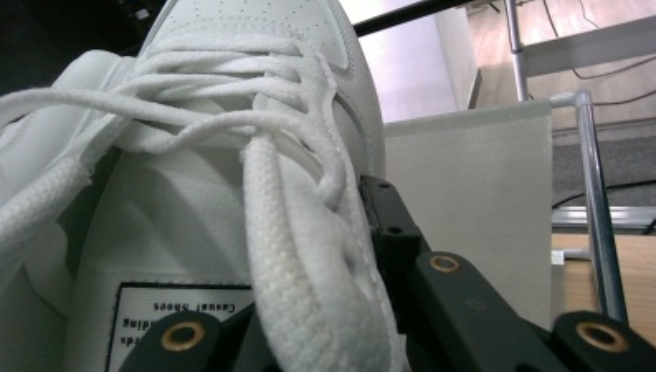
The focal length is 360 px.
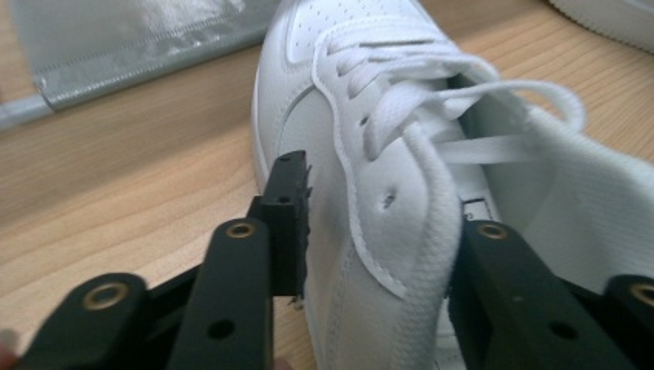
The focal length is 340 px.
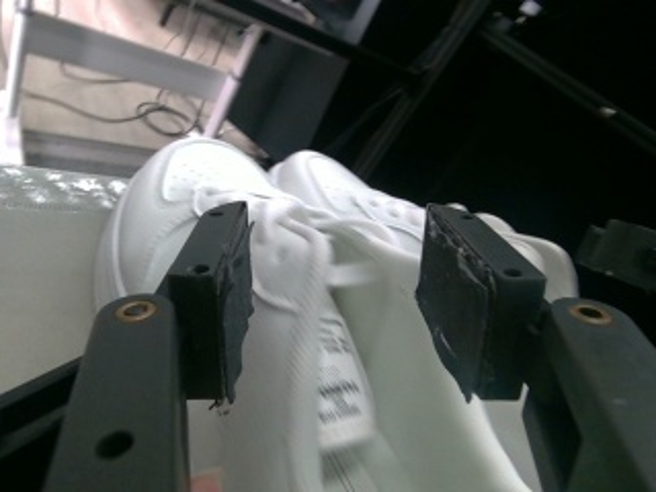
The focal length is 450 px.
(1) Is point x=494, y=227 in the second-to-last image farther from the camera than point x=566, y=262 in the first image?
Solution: no
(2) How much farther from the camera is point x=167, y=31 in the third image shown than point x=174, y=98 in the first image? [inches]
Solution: 96.1 in
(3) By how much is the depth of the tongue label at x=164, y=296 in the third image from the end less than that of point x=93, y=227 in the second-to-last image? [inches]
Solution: 2.7 in
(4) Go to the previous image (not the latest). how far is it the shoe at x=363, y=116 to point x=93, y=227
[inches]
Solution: 5.5 in
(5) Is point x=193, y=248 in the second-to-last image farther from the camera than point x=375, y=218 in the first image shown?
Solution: yes
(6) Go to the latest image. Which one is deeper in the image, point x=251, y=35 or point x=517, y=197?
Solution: point x=251, y=35
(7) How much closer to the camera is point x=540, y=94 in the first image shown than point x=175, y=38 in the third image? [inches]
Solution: 24.7 in
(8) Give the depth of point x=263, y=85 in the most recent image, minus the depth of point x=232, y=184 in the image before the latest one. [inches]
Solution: 68.7 in
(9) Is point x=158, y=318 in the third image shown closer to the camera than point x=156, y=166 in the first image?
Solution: yes
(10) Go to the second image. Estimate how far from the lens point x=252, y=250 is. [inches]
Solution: 2.7 in
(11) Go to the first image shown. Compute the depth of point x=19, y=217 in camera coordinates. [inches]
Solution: 2.7 in
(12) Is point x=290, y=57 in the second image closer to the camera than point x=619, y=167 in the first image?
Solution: yes
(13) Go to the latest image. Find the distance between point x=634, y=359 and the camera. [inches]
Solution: 2.5 in
